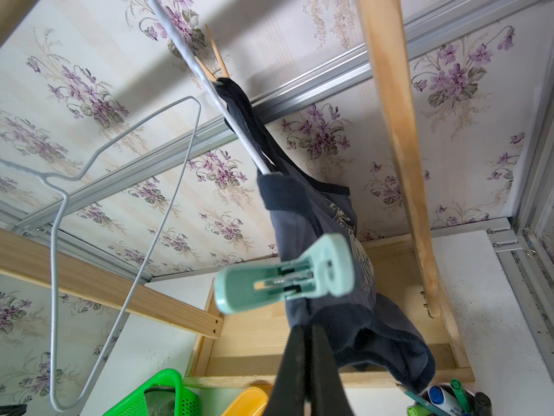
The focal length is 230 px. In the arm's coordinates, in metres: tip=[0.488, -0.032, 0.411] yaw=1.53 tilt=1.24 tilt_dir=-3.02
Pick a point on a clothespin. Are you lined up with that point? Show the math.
Clothespin: at (222, 64)
Going straight down, the gripper lands at: (416, 412)
Error right in the image ≈ -0.116 m
Error up in the image ≈ 0.332 m
Image right, in the arm's axes = (cos(yaw), sin(yaw)) = (cos(1.53), sin(1.53)) = (0.041, 0.999)
Image up, in the arm's axes = (-sin(yaw), cos(yaw)) = (-0.999, 0.041)
Move = error right × image right + error up × image up = -0.116 × (0.041, 0.999) + 0.332 × (-0.999, 0.041) = (-0.336, -0.102) m
Target = tip + move = (0.488, -0.032) + (-0.336, -0.102) = (0.152, -0.134) m
Distance to move = √((-0.336)² + (-0.102)²) = 0.351 m
Lined up (within 0.02 m)? 0.351 ≥ 0.02, so no
